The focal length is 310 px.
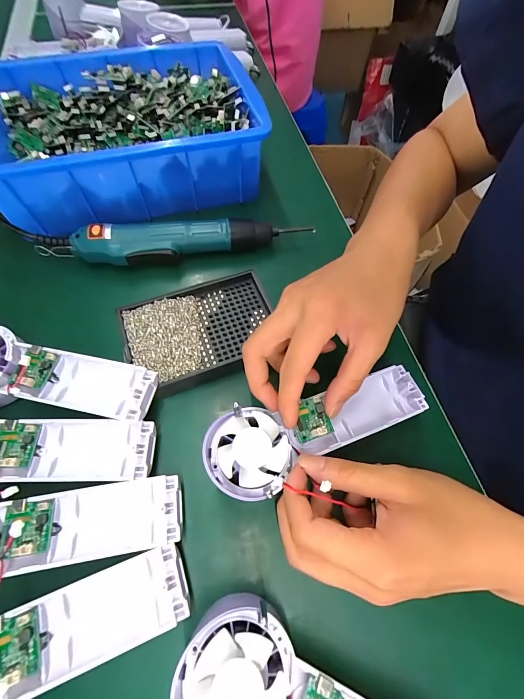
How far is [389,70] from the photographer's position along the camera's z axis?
1.276m

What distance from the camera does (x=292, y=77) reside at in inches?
31.56

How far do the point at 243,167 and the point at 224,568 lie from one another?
0.373 m

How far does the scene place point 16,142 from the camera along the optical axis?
34.0 cm

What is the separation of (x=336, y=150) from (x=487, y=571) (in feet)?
3.419

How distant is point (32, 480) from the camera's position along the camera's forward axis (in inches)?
8.43

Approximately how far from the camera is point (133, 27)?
46.1 cm

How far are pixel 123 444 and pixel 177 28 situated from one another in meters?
0.567

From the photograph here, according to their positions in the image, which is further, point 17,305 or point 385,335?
point 17,305

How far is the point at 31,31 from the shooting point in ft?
1.818

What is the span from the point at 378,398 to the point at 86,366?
0.782ft

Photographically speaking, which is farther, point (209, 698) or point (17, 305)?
point (17, 305)

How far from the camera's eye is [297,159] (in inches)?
16.85

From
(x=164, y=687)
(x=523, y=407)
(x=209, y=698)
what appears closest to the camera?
(x=209, y=698)

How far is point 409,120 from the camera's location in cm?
121.8

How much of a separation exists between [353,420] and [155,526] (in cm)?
16.2

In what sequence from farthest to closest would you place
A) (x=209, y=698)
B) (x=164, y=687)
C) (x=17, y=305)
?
1. (x=17, y=305)
2. (x=164, y=687)
3. (x=209, y=698)

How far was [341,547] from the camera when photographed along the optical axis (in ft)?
0.561

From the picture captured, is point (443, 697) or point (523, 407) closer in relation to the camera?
point (443, 697)

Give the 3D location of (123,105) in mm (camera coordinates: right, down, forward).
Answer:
(-166, -292, 372)

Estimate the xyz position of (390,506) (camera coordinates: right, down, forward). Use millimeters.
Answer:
(79, 95, 190)

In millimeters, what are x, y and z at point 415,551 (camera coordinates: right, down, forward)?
(81, 107, 165)

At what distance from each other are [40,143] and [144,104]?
4.83 inches
